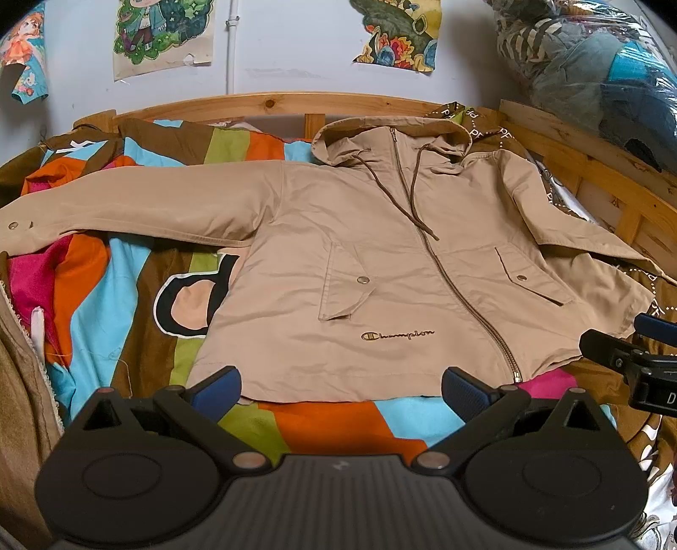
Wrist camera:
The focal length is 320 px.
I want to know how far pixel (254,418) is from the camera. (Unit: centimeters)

22.4 centimeters

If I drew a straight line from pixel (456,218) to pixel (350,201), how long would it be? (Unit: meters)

0.196 meters

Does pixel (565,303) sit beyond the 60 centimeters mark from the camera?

no

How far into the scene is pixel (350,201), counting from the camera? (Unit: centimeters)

52.8 centimeters

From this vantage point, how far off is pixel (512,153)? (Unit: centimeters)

53.1 centimeters

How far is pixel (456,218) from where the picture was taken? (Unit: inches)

21.1 inches

